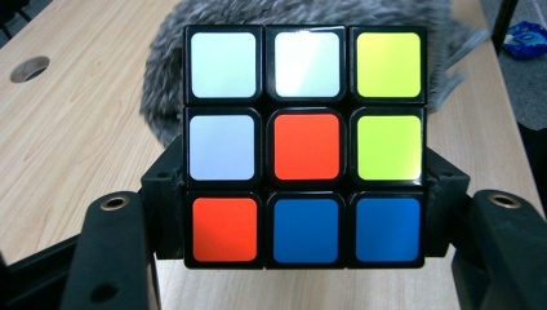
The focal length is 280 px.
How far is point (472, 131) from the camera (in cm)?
21.4
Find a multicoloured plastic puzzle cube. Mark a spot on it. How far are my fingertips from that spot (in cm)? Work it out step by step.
Where the fingertips would meet: pixel (298, 160), depth: about 11.2 cm
Multicoloured plastic puzzle cube: pixel (306, 93), depth: about 7.3 cm
Ahead = object depth - fingertip depth = 7.3 - 11.2 = -3.9 cm
Right of the fingertips: about -0.1 cm
Down from the fingertips: about -1.8 cm
Distance = sqrt(ahead^2 + right^2 + down^2) = sqrt((-3.9)^2 + (-0.1)^2 + (-1.8)^2) = 4.3 cm
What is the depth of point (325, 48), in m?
0.072
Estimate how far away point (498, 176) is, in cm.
19.2
